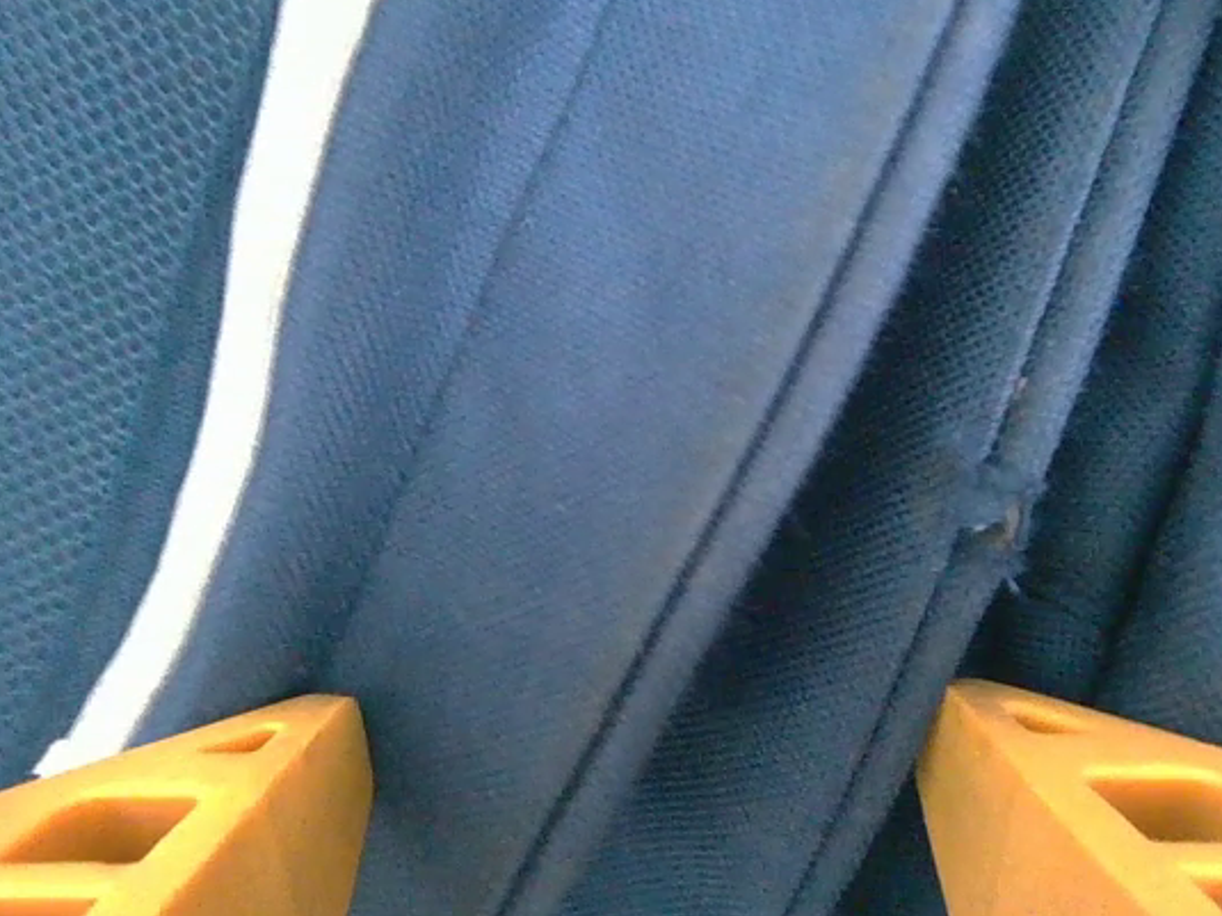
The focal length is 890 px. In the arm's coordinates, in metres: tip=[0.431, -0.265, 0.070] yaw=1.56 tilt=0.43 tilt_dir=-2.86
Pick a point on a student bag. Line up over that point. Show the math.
Student bag: pixel (658, 314)
Where the gripper would land: (633, 723)
Offset right in the picture ≈ 0.004 m
Offset up in the picture ≈ 0.043 m
Picture right, in the arm's axes = (cos(yaw), sin(yaw)) = (cos(1.56), sin(1.56)) = (0.011, 1.000)
Picture up, in the arm's axes = (-sin(yaw), cos(yaw)) = (-1.000, 0.011)
Move = offset right * picture right + offset up * picture up = 0.004 * (0.011, 1.000) + 0.043 * (-1.000, 0.011) = (-0.043, 0.004) m
Target = tip + move = (0.431, -0.265) + (-0.043, 0.004) = (0.388, -0.261) m
Length of the move = sqrt((-0.043)^2 + 0.004^2) = 0.043 m
Lined up before moving (within 0.02 m)? 0.043 >= 0.02, so no
